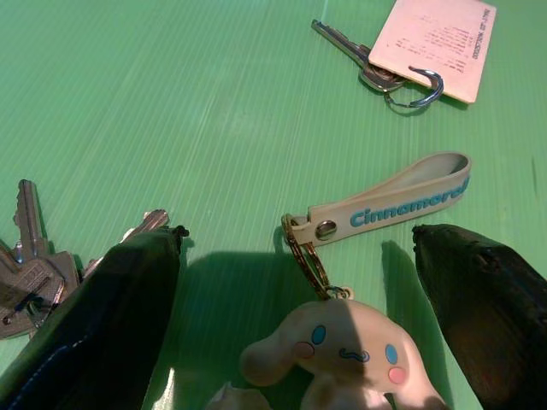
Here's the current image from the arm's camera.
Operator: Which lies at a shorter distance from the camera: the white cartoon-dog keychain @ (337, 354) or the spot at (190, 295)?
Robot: The white cartoon-dog keychain @ (337, 354).
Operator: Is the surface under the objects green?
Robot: Yes, it's green.
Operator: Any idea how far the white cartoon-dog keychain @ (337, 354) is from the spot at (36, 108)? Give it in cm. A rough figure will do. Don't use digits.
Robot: Thirteen centimetres.
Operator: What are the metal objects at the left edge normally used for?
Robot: They are keys, normally used for opening and closing locks.
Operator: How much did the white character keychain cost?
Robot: The photo doesn't show what it cost, so I can't tell.
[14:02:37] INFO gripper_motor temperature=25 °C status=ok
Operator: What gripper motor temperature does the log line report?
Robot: The log line reports a gripper motor temperature of 25 °C.
